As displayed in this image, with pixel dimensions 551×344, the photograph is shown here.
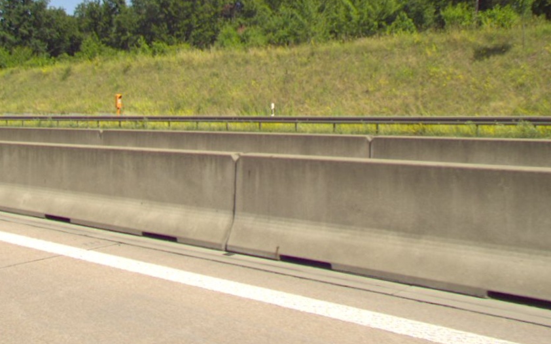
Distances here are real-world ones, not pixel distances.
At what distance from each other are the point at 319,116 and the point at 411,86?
15.7 feet

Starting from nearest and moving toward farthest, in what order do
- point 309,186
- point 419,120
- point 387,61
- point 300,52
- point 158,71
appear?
point 309,186 → point 419,120 → point 387,61 → point 300,52 → point 158,71

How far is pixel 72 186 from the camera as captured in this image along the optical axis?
8.70m

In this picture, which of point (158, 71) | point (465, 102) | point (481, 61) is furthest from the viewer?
point (158, 71)

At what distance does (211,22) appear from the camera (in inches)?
3043

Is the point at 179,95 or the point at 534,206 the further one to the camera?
the point at 179,95

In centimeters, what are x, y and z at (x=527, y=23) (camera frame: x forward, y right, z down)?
(3592, 1337, -774)

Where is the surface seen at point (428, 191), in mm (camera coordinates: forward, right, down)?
(5841, 1303, 152)

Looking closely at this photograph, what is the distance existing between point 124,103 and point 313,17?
46.7 ft

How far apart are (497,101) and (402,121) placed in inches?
231

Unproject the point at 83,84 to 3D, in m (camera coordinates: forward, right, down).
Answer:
(51.57, -15.64, -6.91)

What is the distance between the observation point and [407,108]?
31642 millimetres

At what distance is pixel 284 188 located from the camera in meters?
6.71

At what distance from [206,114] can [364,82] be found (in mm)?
9600

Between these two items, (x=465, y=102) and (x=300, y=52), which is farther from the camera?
(x=300, y=52)

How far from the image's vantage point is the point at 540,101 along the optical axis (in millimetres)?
28748

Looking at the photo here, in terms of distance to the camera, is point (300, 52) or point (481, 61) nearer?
point (481, 61)

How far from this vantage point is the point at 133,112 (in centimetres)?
4200

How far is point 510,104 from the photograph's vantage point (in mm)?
29275

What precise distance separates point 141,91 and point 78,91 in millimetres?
7769

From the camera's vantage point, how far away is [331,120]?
92.4 feet

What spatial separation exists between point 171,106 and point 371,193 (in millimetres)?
36448

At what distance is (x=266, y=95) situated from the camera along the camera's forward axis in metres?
37.7
